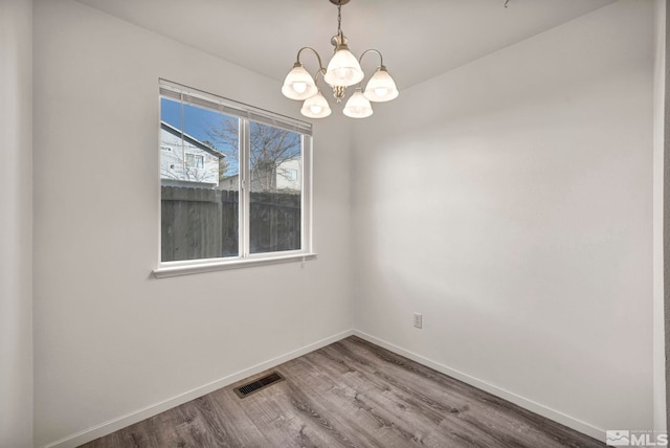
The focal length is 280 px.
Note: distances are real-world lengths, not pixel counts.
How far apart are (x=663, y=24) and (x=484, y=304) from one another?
1744 mm

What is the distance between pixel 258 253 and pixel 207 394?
111cm

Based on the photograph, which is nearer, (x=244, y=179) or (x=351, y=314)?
(x=244, y=179)

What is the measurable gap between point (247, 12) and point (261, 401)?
8.43 feet

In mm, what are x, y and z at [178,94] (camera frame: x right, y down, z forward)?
(-1115, -921, 2025)

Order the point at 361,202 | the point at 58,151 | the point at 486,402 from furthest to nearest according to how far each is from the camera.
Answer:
the point at 361,202 → the point at 486,402 → the point at 58,151

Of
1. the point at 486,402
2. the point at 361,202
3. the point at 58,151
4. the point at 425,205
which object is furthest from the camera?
the point at 361,202

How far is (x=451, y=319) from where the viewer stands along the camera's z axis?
7.70 feet

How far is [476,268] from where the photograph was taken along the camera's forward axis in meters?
2.20

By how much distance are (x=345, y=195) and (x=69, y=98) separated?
7.35ft

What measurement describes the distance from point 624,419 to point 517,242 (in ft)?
3.64

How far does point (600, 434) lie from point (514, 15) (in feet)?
8.37

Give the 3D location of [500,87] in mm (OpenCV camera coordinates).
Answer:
(1204, -991, 2062)

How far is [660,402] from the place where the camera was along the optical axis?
4.04 feet

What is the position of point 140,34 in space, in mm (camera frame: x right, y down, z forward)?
(-1254, -1227, 1836)

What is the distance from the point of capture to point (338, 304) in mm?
3047

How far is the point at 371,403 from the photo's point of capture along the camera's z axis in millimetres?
2018

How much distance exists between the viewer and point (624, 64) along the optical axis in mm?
1594

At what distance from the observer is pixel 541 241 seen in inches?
74.2

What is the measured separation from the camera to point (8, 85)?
4.02 feet

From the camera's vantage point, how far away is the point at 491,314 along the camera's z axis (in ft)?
6.96

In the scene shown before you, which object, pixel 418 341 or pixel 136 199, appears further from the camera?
pixel 418 341
